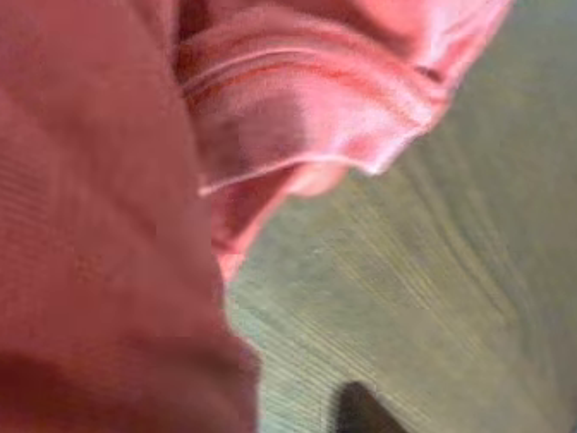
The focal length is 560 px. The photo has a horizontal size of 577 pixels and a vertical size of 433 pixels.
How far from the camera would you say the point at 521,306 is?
330 millimetres

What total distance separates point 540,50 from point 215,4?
0.588 feet

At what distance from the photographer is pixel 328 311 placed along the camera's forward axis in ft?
0.702

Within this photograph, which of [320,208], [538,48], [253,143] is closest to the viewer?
[253,143]

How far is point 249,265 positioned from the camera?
0.180 meters

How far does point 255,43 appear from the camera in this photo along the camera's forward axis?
0.431 feet

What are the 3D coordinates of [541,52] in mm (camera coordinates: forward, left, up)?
(254, -114, 74)

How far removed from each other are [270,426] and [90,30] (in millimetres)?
170

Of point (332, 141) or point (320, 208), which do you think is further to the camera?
point (320, 208)

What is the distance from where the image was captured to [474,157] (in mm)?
246

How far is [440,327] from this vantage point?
0.276 m

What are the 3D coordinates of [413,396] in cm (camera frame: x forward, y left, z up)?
(28.1, -6.1, -8.9)

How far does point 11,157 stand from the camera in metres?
0.073

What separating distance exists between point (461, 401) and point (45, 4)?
0.999ft

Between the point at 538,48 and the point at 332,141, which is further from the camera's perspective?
the point at 538,48

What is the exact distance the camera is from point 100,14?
0.089 meters

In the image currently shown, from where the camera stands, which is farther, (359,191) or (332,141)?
(359,191)

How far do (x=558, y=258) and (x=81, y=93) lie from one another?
0.329 metres

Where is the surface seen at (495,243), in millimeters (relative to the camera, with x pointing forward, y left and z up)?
(284, -103, -13)

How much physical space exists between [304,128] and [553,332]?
309 millimetres

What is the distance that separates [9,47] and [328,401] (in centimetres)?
19.5

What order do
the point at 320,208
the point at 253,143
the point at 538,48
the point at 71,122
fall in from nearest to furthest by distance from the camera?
the point at 71,122 → the point at 253,143 → the point at 320,208 → the point at 538,48

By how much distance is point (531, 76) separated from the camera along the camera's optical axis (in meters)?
0.255
